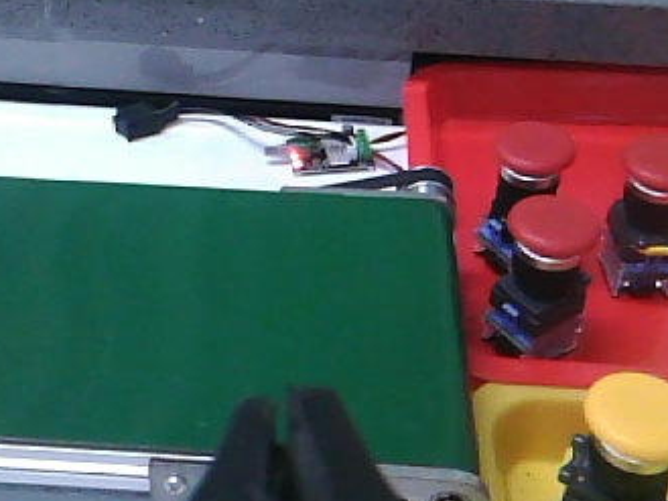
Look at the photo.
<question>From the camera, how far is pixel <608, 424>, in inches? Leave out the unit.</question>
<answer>13.7</answer>
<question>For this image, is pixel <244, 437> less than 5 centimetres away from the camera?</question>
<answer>nope</answer>
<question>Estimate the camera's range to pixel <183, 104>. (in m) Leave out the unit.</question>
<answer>0.627</answer>
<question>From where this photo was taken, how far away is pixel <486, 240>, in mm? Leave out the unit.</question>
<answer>509</answer>
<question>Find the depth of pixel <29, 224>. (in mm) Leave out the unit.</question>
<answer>423</answer>
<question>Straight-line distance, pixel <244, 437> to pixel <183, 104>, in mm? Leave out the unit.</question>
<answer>545</answer>
